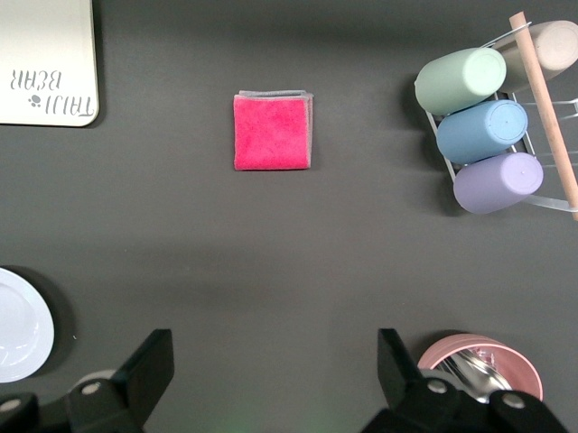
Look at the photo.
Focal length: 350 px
Is pixel (x=34, y=333) more remote from the camera than pixel (x=68, y=399)?
A) Yes
B) No
A
How far does the camera sit from pixel (x=70, y=23)?
A) 94 cm
B) 54 cm
C) 32 cm
D) 161 cm
B
How far off is pixel (x=15, y=17) from whoever took this picture?
A) 54 cm
B) 99 cm
C) 30 cm
A
Please report the distance between the lens and pixel (x=64, y=125).
A) 57 cm
B) 116 cm
C) 82 cm
D) 166 cm
A
how far pixel (x=15, y=17) from pixel (x=227, y=415)
A) 129 cm
B) 77 cm
C) 366 cm
D) 217 cm
B
